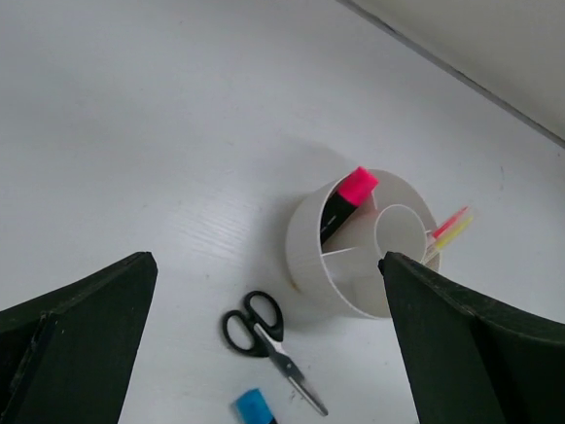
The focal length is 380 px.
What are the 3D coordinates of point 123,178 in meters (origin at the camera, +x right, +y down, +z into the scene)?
(-0.153, -0.032, 0.367)

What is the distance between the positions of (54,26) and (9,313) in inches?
15.05

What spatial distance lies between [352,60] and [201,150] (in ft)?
0.858

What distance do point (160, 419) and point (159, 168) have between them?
0.235m

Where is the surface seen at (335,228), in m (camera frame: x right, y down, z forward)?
(0.052, 0.016, 0.379)

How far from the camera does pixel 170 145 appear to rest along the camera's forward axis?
39.3 centimetres

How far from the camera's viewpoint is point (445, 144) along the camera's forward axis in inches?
22.52

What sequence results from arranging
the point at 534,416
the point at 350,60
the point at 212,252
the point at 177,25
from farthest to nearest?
the point at 350,60 → the point at 177,25 → the point at 212,252 → the point at 534,416

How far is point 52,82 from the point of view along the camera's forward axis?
358mm

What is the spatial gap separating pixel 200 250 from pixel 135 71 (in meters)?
0.197

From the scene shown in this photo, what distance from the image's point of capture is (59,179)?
34.3 cm

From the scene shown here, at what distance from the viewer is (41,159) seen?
0.340 meters

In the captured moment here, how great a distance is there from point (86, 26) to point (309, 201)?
285 millimetres

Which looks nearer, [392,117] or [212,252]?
[212,252]

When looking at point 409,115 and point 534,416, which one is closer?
point 534,416

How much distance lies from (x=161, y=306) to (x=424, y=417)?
0.963 ft

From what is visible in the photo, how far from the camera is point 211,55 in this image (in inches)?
17.14

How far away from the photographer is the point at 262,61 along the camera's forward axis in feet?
1.519

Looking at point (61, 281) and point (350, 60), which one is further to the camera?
point (350, 60)

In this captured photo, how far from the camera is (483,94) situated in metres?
0.643

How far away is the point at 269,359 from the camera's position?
38.9 cm

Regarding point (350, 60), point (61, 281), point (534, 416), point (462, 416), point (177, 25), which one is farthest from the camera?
point (350, 60)

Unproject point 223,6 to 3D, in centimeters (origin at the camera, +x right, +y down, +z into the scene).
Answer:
(-7.1, -24.6, 45.6)
